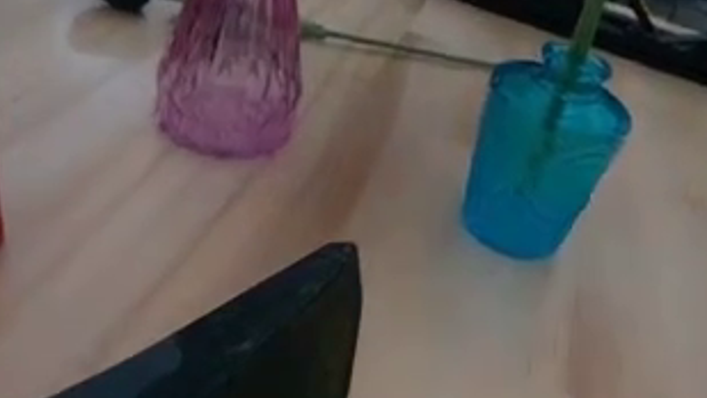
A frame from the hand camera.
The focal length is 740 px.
How far back from the lens is the teal vase at x=545, y=156 in m? Reply in plain English. -> Looks like 0.323 metres.
How far back from the lens is point x=662, y=76 in m? Reply in plain English. -> Looks like 0.626 metres.
How far back from the lens is point x=316, y=140 in m? Reply in plain English. -> Looks like 0.406 metres.
How far back from the lens is point x=332, y=314 in m? Reply in plain English. -> Looks like 0.096 metres.
How far back from the lens is point x=5, y=19 in m? Reply in plain English. -> Looks like 0.442 metres.
How far back from the lens is point x=106, y=181 in m? Reply in plain English. -> Looks like 0.342 metres.
From where the camera sits, does point x=33, y=88 lie nearer than point x=108, y=275? -> No
Distance, the teal vase at x=545, y=156 to point x=316, y=140 in m? Reply in plain English. -> That's roughly 0.133 metres.
